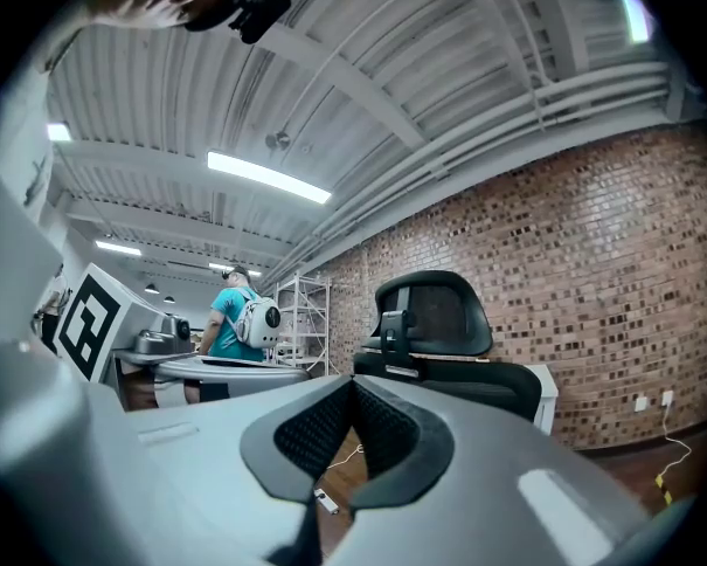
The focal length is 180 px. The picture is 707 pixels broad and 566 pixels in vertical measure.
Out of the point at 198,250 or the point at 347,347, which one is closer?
the point at 347,347

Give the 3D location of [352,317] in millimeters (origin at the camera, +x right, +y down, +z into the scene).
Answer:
(-17, 489, 2453)

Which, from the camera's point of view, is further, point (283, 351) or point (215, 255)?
point (215, 255)

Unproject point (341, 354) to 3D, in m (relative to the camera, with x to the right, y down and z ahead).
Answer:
(-0.177, 1.073, 2.498)

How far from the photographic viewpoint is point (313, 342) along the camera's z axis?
3101 millimetres

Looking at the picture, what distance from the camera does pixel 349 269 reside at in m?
2.69

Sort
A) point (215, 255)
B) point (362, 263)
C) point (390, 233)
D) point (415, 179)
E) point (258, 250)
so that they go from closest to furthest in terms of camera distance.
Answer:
point (415, 179) → point (390, 233) → point (362, 263) → point (258, 250) → point (215, 255)

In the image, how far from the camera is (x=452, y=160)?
4.619 feet

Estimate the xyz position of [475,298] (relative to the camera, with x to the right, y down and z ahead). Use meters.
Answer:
(0.245, 0.031, 0.311)

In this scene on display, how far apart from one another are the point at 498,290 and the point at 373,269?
4.791ft

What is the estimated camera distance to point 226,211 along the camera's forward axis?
8.330 ft

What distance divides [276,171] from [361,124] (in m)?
0.95

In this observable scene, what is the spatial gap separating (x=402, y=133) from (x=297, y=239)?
115.35 inches

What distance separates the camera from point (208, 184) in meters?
1.80

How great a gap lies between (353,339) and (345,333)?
20.2cm

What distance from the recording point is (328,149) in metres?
1.67

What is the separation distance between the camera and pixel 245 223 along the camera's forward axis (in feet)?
9.74

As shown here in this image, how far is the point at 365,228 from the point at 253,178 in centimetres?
161.8

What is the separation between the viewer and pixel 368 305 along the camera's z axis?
2244 millimetres

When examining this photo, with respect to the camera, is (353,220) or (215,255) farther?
(215,255)

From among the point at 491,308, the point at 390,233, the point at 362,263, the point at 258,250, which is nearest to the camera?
the point at 491,308

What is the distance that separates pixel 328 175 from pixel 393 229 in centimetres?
107.8

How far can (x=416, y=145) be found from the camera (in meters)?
1.35
